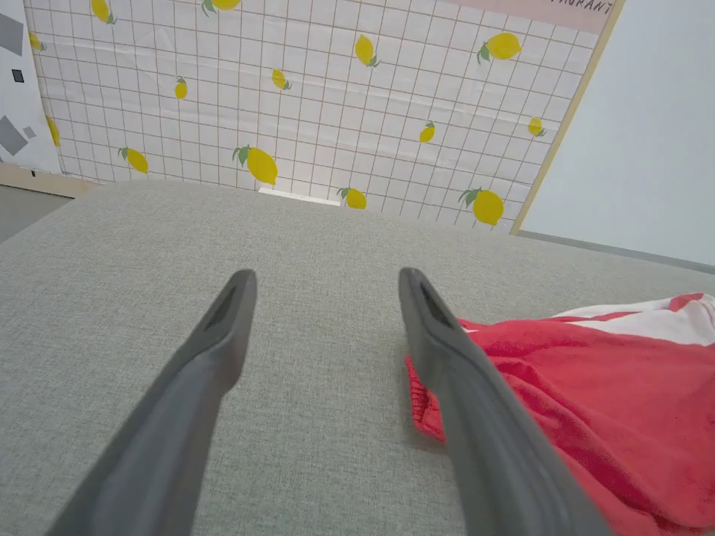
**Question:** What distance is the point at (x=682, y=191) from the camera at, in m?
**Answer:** 1.100 m

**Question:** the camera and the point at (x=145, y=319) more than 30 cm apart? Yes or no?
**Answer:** No

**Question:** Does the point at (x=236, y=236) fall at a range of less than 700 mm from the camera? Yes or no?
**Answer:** Yes

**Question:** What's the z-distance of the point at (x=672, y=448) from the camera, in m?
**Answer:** 0.229 m

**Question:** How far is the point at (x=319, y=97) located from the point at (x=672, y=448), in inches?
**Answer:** 33.0 in

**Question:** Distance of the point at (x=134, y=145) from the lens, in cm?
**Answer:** 90.4 cm

